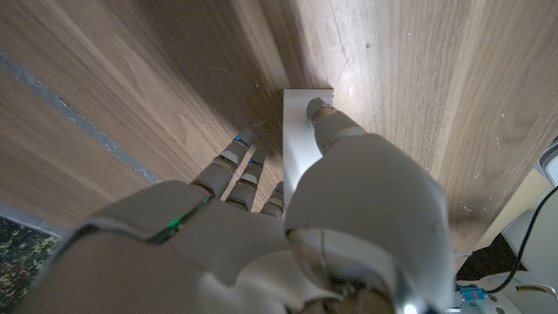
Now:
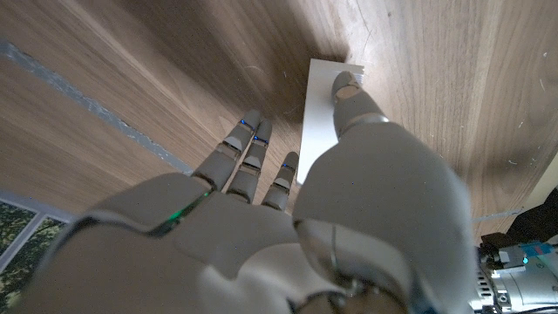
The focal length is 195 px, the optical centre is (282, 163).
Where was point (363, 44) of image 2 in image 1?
[339, 70]
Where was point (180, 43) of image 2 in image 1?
[138, 25]
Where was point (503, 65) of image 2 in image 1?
[467, 118]
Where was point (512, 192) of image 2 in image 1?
[465, 236]
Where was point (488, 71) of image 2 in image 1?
[454, 120]
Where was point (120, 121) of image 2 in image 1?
[58, 99]
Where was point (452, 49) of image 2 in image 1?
[424, 93]
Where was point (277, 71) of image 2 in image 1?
[249, 79]
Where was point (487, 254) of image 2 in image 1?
hidden
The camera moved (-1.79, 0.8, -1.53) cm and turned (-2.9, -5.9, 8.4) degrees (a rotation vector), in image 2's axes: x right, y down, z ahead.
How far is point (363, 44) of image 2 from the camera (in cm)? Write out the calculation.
Same point in image 1: (339, 70)
Lens distortion: small, but non-square pixels can throw off triangulation
Depth by eye ≈ 17.4 cm
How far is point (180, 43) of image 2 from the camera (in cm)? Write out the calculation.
Same point in image 1: (138, 25)
Lens distortion: small, but non-square pixels can throw off triangulation
Depth by eye ≈ 16.7 cm
